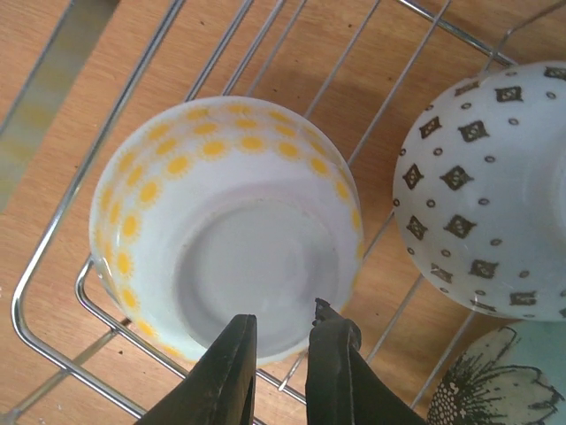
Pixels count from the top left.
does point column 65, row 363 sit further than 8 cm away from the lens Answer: yep
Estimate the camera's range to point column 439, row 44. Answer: 19.1 cm.
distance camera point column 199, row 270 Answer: Close to 10.8 cm.
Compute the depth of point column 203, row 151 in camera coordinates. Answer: About 10.4 cm.
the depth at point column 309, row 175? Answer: 11.1 cm, roughly.
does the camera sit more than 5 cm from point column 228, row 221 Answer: yep
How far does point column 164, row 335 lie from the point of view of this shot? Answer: The depth is 11.1 cm.
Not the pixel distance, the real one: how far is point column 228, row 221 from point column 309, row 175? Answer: About 2.9 cm.
